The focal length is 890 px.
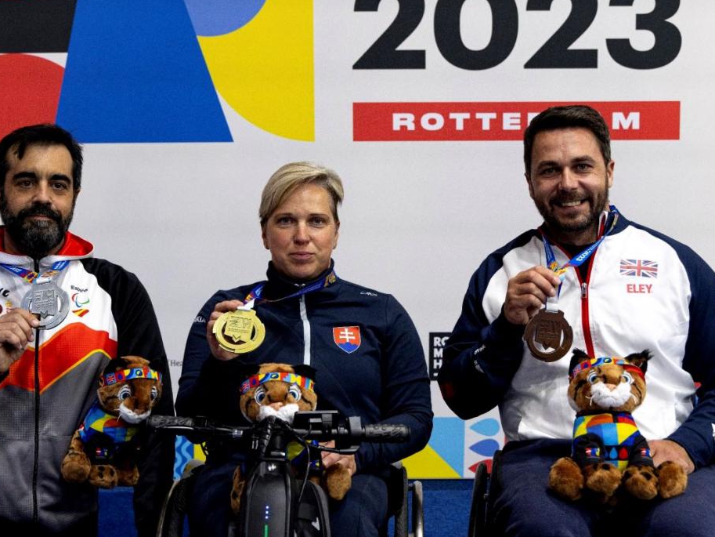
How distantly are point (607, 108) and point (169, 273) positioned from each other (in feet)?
6.57

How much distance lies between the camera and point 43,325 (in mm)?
2208

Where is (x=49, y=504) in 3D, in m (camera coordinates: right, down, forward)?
(-0.79, 0.61, 2.27)

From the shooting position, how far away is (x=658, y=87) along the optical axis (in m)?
3.79

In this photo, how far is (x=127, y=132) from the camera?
3762 millimetres

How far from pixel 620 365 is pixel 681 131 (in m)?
1.92

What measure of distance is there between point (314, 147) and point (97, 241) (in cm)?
103

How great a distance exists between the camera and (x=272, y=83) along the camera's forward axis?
148 inches

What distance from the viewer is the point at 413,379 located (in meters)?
2.46

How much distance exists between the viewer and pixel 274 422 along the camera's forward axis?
190 centimetres

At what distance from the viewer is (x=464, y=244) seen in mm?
3871

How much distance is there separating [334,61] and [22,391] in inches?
80.1

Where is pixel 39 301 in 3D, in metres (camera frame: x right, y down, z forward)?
(-0.82, 0.08, 2.26)

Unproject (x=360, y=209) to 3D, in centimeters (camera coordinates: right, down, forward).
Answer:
(1, -25, 383)

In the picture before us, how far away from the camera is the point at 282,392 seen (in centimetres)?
212

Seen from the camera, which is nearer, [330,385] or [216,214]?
[330,385]

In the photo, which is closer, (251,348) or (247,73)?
(251,348)

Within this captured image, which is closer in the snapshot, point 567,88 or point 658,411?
point 658,411

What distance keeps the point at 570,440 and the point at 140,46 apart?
2430mm

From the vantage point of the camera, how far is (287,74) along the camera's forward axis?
3.76m

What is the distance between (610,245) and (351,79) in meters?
1.60
